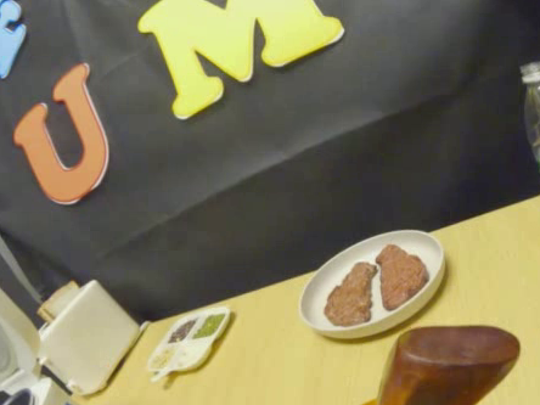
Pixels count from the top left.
Compute the depth of the spot at pixel 67,264 in camera coordinates. Report lengths in meters. Answer in JSON.
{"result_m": 0.926}
Estimate the real-world distance between the small divided dish at 187,341 and the wooden spoon at 431,382. Report lengths in meters. Answer in JSON.
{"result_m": 0.601}
Determine whether the spot at pixel 277,28 or the spot at pixel 117,148 is closer to the camera. Answer in JSON.
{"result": "spot at pixel 277,28"}
What is the distance between the camera and the wooden spoon at 431,382 (meters)? Answer in JSON.
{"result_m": 0.065}
Looking at this photo, what's the depth of the small divided dish at 187,341 (meters)? Answer in JSON.
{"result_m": 0.601}
